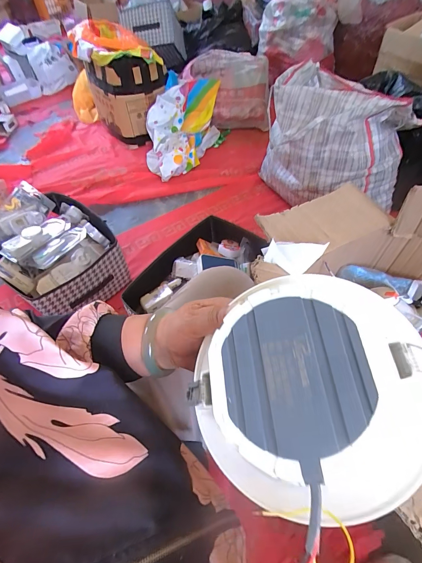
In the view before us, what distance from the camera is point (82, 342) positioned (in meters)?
0.32

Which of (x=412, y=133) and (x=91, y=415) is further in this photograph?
(x=412, y=133)

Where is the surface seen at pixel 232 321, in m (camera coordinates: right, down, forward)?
(0.015, 0.027, 0.211)

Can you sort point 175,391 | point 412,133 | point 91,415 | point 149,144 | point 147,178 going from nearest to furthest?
point 91,415 → point 175,391 → point 412,133 → point 147,178 → point 149,144

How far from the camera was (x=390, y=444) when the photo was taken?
0.636 feet

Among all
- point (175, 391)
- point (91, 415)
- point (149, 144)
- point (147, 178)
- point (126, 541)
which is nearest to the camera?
point (126, 541)

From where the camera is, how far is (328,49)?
1.65 metres

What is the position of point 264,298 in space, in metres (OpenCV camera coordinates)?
(0.036, 0.012, 0.208)

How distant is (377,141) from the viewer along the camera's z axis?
93.0 cm

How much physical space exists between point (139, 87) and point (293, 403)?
1721 mm

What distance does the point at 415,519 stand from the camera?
0.30 metres

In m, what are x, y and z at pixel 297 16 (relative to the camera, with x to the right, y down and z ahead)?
(0.432, -1.324, 1.516)

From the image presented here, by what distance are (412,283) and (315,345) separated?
68.9 cm

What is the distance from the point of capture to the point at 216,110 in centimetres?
166.7

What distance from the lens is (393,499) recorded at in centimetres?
18.4

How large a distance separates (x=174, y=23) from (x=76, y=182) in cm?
154.5

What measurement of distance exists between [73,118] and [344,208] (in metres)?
2.10

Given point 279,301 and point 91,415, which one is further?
point 91,415

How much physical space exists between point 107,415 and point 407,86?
64.39 inches

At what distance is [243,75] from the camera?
1603mm

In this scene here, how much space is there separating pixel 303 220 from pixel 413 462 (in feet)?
1.87

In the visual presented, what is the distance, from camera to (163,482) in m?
0.24

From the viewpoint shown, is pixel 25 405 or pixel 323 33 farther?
pixel 323 33
